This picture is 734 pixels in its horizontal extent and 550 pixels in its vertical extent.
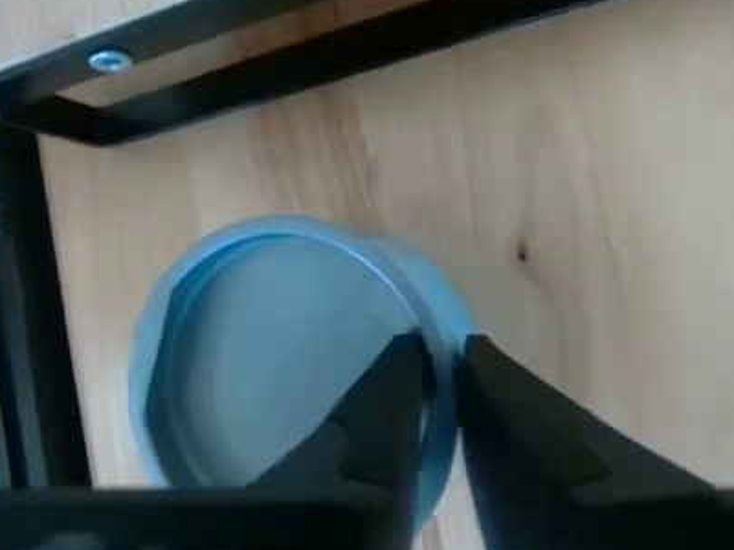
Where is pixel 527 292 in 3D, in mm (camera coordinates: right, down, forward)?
(34, 4, 124)

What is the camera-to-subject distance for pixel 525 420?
7.6 centimetres

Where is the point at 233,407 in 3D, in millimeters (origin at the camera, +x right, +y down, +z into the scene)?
(-26, 26, 119)

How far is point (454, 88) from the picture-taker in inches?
4.98

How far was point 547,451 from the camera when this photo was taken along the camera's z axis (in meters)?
0.071

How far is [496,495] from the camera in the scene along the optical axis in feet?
0.299

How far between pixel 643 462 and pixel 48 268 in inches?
6.37

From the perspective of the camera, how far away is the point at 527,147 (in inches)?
4.80

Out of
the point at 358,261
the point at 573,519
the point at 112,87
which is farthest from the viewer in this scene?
the point at 112,87

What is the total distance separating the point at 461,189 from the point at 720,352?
0.198 feet

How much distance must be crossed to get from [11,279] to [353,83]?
110mm

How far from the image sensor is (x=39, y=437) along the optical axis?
0.167 meters

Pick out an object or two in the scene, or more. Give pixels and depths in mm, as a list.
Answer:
- blue-walled can [272, 367]: 116 mm

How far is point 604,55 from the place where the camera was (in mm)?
116

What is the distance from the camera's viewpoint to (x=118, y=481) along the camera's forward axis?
16.4cm

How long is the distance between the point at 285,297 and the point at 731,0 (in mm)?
102

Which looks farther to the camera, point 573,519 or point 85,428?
point 85,428

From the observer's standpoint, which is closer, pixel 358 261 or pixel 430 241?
pixel 358 261
